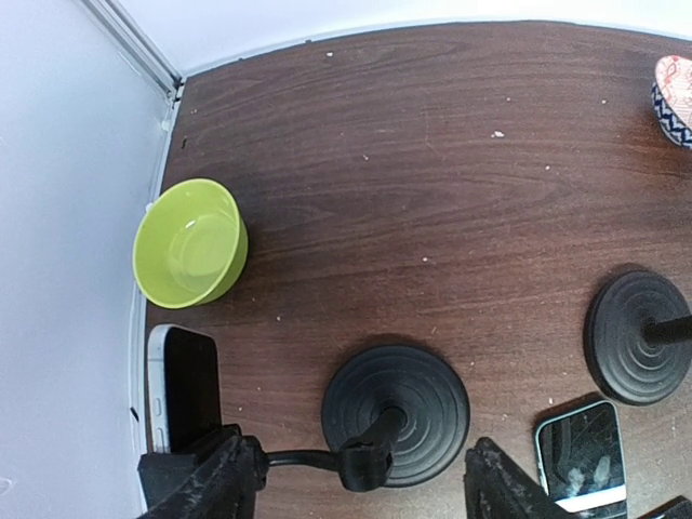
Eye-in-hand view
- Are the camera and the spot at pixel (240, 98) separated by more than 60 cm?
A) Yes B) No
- B
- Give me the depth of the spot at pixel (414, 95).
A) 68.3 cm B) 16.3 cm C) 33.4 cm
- C
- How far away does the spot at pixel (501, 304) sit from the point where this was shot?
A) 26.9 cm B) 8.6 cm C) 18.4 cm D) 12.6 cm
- A
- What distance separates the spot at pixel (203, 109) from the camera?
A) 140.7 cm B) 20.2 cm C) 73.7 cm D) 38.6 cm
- D
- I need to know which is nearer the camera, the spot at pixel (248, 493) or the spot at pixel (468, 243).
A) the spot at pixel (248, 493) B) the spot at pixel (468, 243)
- A
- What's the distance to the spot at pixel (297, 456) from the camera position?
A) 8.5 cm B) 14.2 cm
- B
